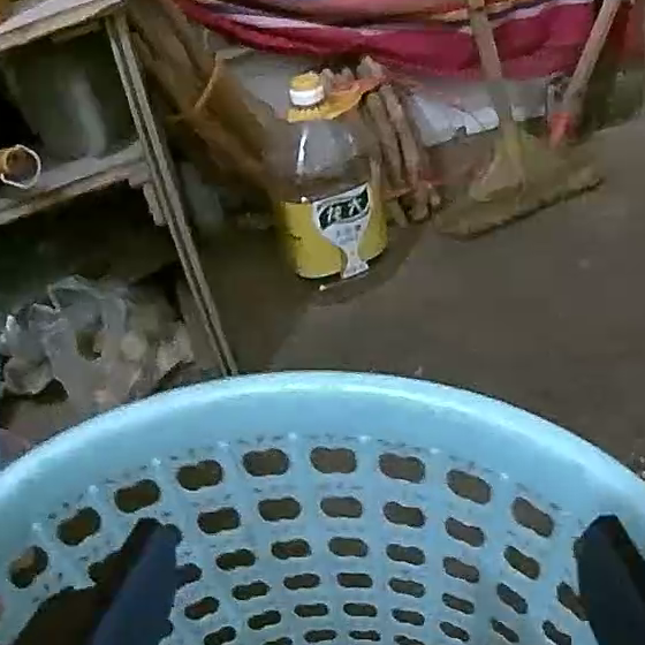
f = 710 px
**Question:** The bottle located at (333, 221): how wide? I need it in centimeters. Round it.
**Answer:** About 14 centimeters, judging by the image.

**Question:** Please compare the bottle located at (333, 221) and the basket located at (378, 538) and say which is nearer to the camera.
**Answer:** The basket is closest.

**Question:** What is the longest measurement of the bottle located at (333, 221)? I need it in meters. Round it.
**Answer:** It's 0.30 meters long.

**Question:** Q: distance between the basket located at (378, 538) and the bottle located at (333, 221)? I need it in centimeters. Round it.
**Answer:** Close to 78 centimeters.

